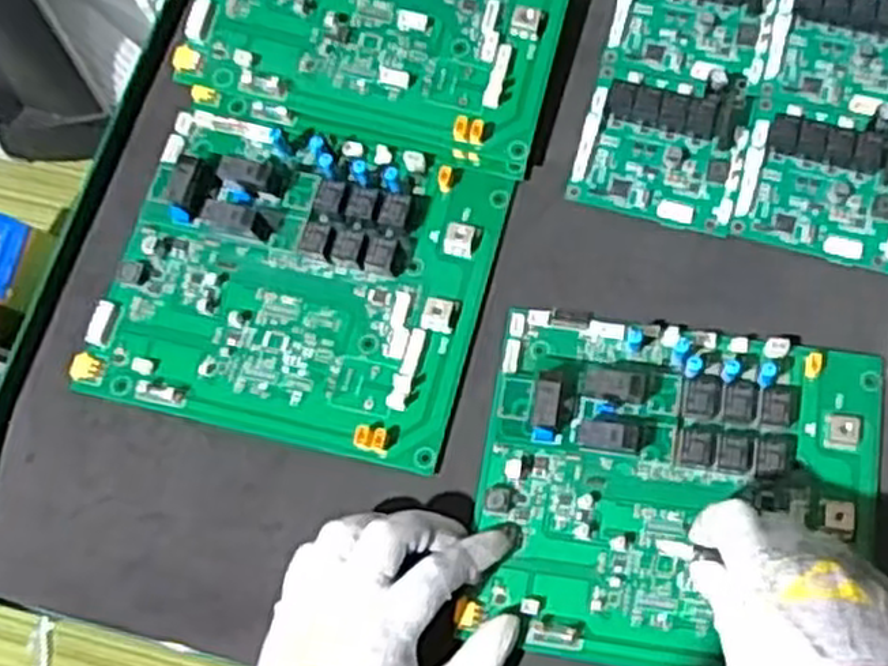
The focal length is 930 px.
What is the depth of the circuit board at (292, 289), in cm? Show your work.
Edge pixels: (125, 241), (475, 328)
Real size ≈ 19.7 cm
Size in pixels = √((475 − 125)² + (328 − 241)²) = 361 px
Depth = focal length × real size / size in pixels = 930 × 19.7 / 361 = 50.8 cm
